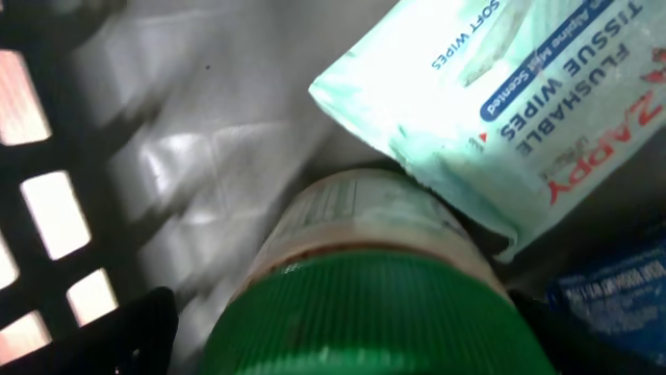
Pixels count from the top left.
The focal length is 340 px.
How far must I translate sideways so my jaws align with the blue packet at (614,297)?
right by 3.2in
Is the green-lidded jar at (363,302) at a distance of less than 2.7in from the tips of the gripper fingers?
yep
